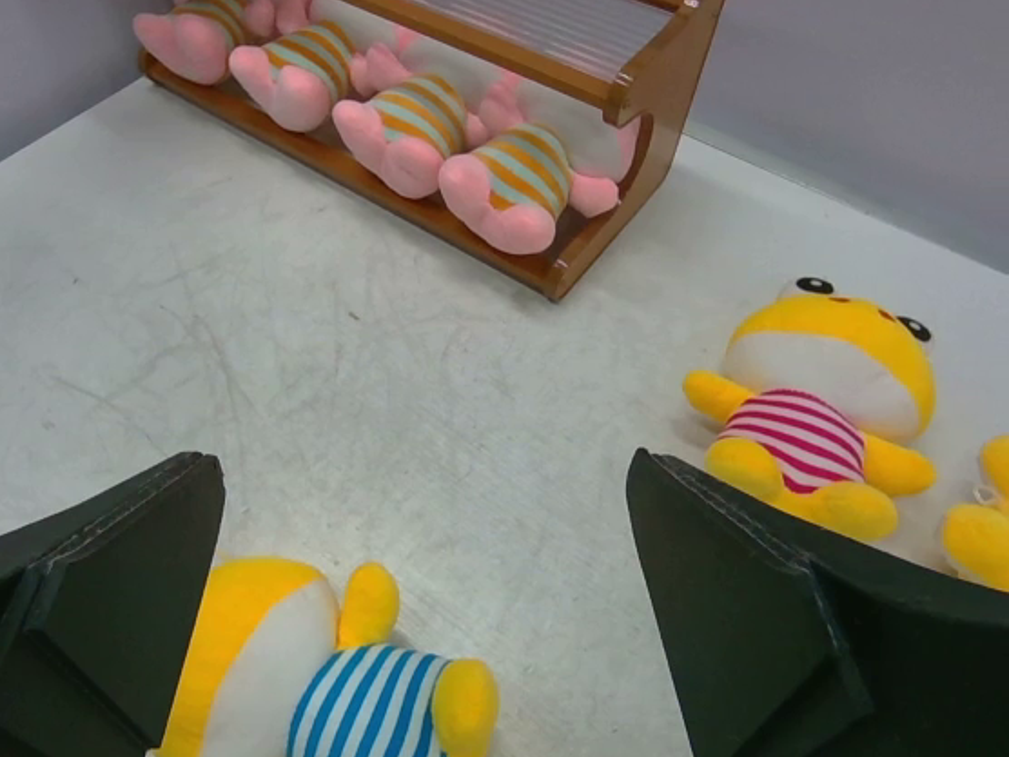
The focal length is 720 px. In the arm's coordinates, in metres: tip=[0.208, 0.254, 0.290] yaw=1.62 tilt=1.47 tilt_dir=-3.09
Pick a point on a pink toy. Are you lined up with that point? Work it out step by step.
Pink toy: pixel (556, 157)
Spot straight below the gripper: (441, 674)
Offset right in the picture ≈ 0.089 m
Offset up in the picture ≈ 0.351 m
Picture right, in the arm's axes = (cos(yaw), sin(yaw)) = (cos(1.62), sin(1.62)) = (-0.049, 0.999)
Picture up, in the arm's axes = (-sin(yaw), cos(yaw)) = (-0.999, -0.049)
Move = offset right × picture right + offset up × picture up = 0.089 × (-0.049, 0.999) + 0.351 × (-0.999, -0.049) = (-0.355, 0.072) m
Goal = tip + move = (0.208, 0.254) + (-0.355, 0.072) = (-0.147, 0.326) m
Distance to move = √((-0.355)² + 0.072²) = 0.362 m
Lined up (within 0.02 m)? 0.362 ≥ 0.02, so no
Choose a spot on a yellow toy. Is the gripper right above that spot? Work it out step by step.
Yellow toy: pixel (302, 710)
Spot straight below the gripper: (441, 674)
Offset right in the picture ≈ -0.065 m
Offset up in the picture ≈ -0.014 m
Picture right, in the arm's axes = (cos(yaw), sin(yaw)) = (cos(1.62), sin(1.62)) = (-0.049, 0.999)
Picture up, in the arm's axes = (-sin(yaw), cos(yaw)) = (-0.999, -0.049)
Move = offset right × picture right + offset up × picture up = -0.065 × (-0.049, 0.999) + (-0.014) × (-0.999, -0.049) = (0.017, -0.064) m
Goal = tip + move = (0.208, 0.254) + (0.017, -0.064) = (0.225, 0.190) m
Distance to move = √(0.017² + (-0.064)²) = 0.066 m
Lined up (within 0.02 m)? 0.066 ≥ 0.02, so no
